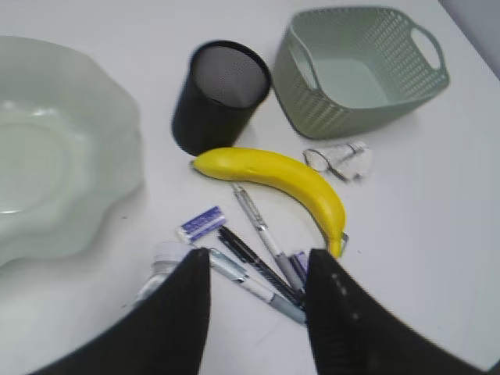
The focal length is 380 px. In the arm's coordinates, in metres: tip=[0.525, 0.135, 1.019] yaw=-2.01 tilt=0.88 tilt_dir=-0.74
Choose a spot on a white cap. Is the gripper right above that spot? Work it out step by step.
White cap: pixel (170, 250)
Spot straight below the gripper: (154, 337)
Error right in the picture ~ 0.006 m
Error up in the picture ~ 0.076 m
Picture right, in the arm's axes = (cos(yaw), sin(yaw)) = (cos(-2.01), sin(-2.01)) = (-0.425, -0.905)
Picture up, in the arm's axes = (-sin(yaw), cos(yaw)) = (0.905, -0.425)
Move = error right * picture right + error up * picture up = 0.006 * (-0.425, -0.905) + 0.076 * (0.905, -0.425) = (0.066, -0.038) m
Goal = tip + move = (0.525, 0.135) + (0.066, -0.038) = (0.591, 0.097) m
Distance to move = sqrt(0.066**2 + (-0.038)**2) = 0.076 m
Lined up (within 0.02 m)? 0.076 >= 0.02, so no
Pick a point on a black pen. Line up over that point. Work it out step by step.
Black pen: pixel (228, 237)
Spot straight below the gripper: (154, 337)
Error right in the picture ~ 0.060 m
Error up in the picture ~ 0.092 m
Picture right, in the arm's axes = (cos(yaw), sin(yaw)) = (cos(-2.01), sin(-2.01)) = (-0.425, -0.905)
Picture up, in the arm's axes = (-sin(yaw), cos(yaw)) = (0.905, -0.425)
Move = error right * picture right + error up * picture up = 0.060 * (-0.425, -0.905) + 0.092 * (0.905, -0.425) = (0.058, -0.093) m
Goal = tip + move = (0.525, 0.135) + (0.058, -0.093) = (0.583, 0.042) m
Distance to move = sqrt(0.058**2 + (-0.093)**2) = 0.110 m
Already lined up (within 0.02 m)? 0.110 >= 0.02, so no
